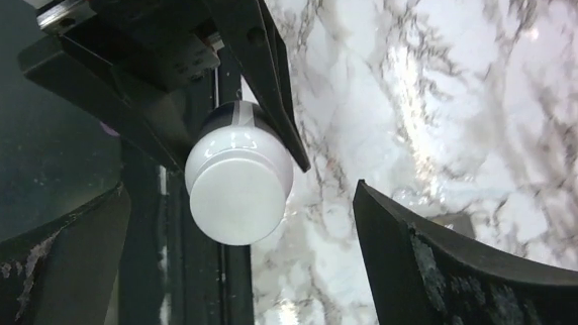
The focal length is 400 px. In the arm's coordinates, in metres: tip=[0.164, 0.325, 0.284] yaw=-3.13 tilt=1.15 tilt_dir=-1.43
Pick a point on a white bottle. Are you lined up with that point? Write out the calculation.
White bottle: at (239, 166)
Where the gripper would land if it went straight down: (247, 197)
Offset right in the picture ≈ -0.001 m
Offset up in the picture ≈ 0.011 m
Picture right, in the arm's axes = (cos(yaw), sin(yaw)) = (cos(-3.13), sin(-3.13)) = (-1.000, -0.012)
Picture up, in the arm's axes = (-sin(yaw), cos(yaw)) = (0.012, -1.000)
Move = offset right · picture right + offset up · picture up = -0.001 · (-1.000, -0.012) + 0.011 · (0.012, -1.000) = (0.001, -0.011) m
Goal = tip + move = (0.164, 0.325) + (0.001, -0.011) = (0.165, 0.314) m
Length of the move = √(0.001² + (-0.011)²) = 0.011 m
Lined up (within 0.02 m)? 0.011 < 0.02, so yes
